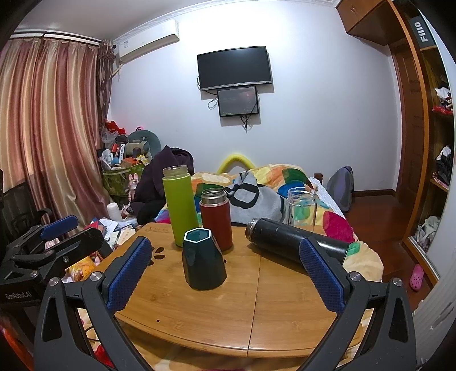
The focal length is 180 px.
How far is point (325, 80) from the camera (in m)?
1.39
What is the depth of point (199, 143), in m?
1.92
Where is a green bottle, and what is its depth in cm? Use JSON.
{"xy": [176, 177], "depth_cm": 35.3}
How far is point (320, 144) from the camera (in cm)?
165.4
